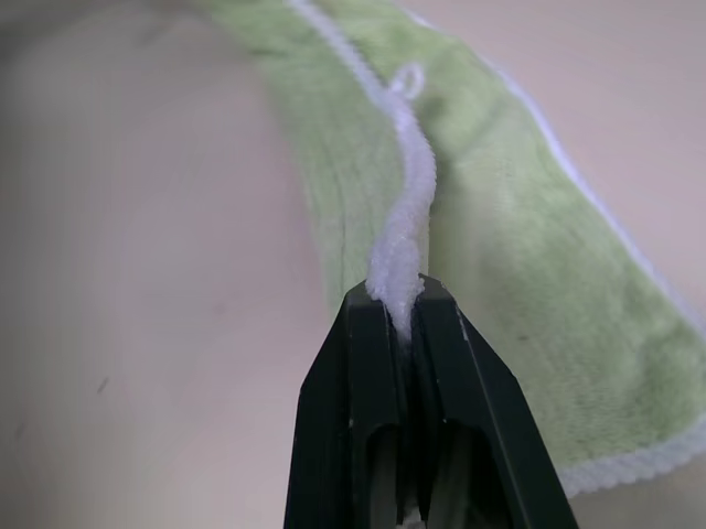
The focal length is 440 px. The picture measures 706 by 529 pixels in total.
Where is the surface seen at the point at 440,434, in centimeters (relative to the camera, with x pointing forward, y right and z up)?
(5.8, 1.2, -2.3)

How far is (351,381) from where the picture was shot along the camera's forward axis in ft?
0.20

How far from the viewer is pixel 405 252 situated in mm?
86

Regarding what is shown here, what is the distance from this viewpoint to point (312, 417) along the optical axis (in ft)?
0.20

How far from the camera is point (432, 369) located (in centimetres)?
6.3

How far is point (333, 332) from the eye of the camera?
0.238ft

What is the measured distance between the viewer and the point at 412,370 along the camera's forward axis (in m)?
0.07

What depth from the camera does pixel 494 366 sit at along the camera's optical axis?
0.218 feet

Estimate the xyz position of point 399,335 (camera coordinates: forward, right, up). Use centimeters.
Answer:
(7.3, 0.9, -1.2)

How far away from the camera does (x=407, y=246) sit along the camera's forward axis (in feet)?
0.29

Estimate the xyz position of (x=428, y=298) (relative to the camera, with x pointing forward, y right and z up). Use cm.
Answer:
(7.5, 1.4, -0.6)

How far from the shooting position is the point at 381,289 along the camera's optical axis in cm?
7.9
